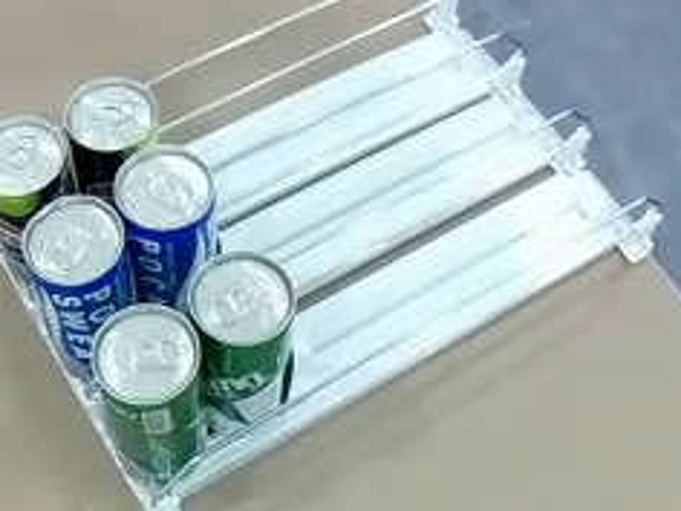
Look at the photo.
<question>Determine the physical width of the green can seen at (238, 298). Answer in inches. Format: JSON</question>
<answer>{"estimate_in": 1.6}</answer>
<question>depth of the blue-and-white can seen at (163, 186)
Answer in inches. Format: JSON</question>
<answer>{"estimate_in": 20.6}</answer>
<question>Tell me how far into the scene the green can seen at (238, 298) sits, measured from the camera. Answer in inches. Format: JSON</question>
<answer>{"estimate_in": 19.7}</answer>
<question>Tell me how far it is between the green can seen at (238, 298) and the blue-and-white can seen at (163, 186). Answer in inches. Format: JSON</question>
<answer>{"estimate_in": 3.0}</answer>
